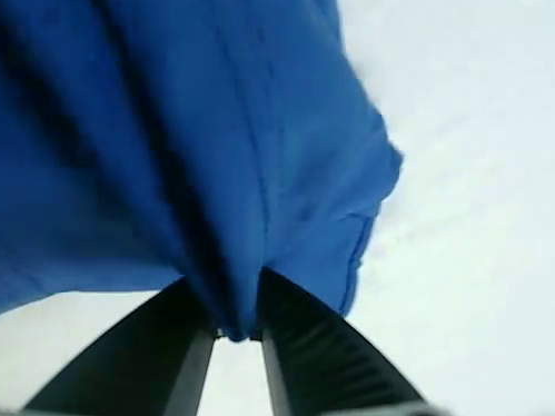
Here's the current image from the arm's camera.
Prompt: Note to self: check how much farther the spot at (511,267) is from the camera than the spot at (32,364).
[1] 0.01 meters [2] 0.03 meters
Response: 2

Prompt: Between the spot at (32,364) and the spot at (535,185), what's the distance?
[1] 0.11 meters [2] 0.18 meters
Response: 2

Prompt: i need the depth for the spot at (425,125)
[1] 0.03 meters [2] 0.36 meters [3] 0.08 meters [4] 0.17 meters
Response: 4

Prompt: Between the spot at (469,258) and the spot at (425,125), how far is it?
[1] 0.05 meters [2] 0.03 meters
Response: 1

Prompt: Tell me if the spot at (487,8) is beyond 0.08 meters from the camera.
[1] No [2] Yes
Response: 2

